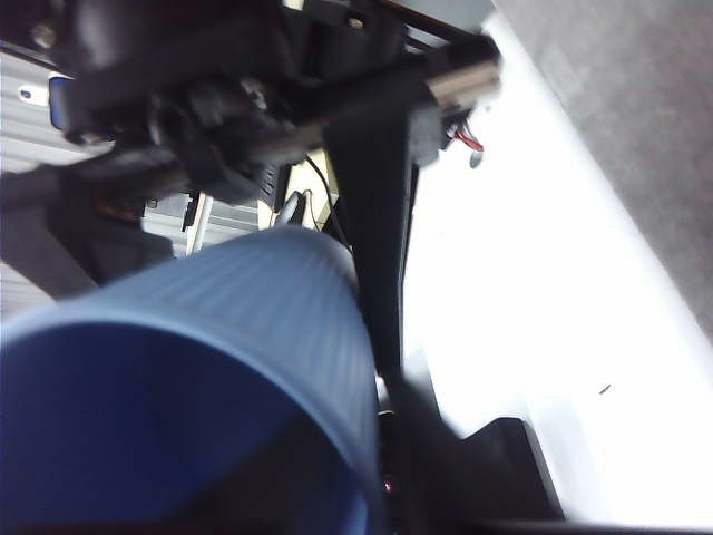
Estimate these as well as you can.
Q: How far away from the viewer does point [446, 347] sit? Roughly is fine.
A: roughly 39 centimetres
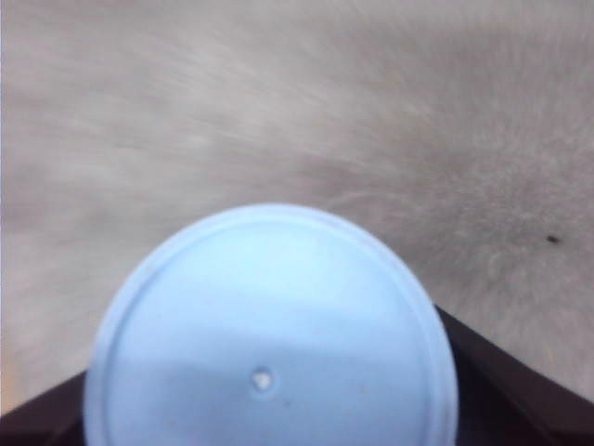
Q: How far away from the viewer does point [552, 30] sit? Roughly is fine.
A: roughly 21 centimetres
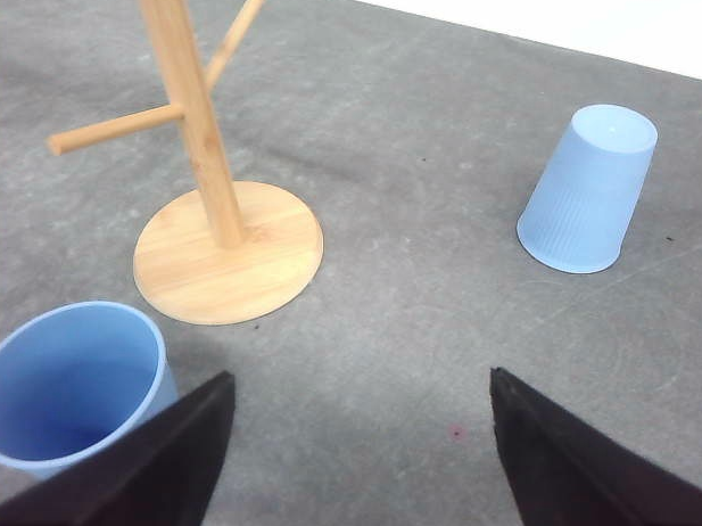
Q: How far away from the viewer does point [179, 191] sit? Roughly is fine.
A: roughly 48 centimetres
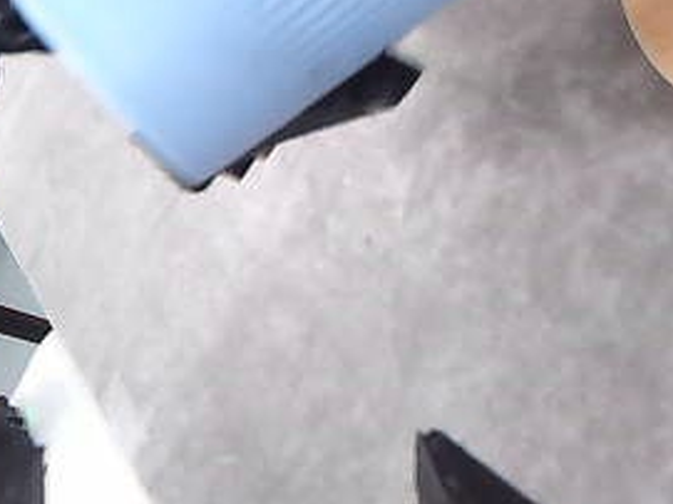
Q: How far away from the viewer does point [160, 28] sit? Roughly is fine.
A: roughly 21 centimetres
